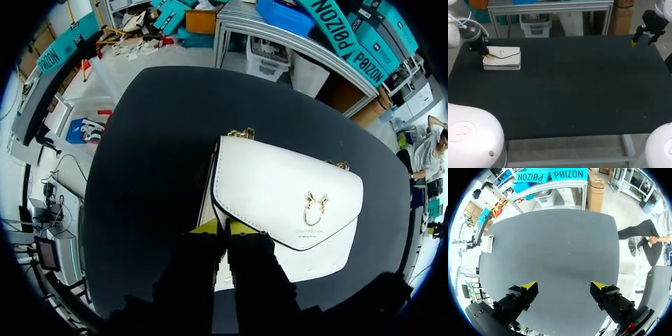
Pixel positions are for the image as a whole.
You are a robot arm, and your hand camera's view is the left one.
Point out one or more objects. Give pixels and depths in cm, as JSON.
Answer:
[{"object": "bag", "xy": [287, 193], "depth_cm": 11.1}]

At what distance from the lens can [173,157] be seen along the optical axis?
0.579ft

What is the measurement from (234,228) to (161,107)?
0.192 m

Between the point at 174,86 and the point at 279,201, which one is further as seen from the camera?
the point at 174,86

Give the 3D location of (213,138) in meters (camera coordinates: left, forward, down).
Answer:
(0.014, 0.189, -0.037)

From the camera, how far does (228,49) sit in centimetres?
116.7

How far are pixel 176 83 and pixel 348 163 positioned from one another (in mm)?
343

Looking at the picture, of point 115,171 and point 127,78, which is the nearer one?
point 115,171

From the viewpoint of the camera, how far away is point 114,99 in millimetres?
1017

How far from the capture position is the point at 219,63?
62.2 cm

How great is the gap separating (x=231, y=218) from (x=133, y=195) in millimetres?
130

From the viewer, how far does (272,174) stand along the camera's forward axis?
0.113 m

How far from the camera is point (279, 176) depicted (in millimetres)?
114

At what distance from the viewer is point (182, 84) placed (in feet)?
0.682

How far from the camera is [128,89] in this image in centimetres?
19.8

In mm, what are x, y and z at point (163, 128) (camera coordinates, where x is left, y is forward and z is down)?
(80, 184, -51)

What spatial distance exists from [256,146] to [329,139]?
0.196 m

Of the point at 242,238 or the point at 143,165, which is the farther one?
the point at 143,165
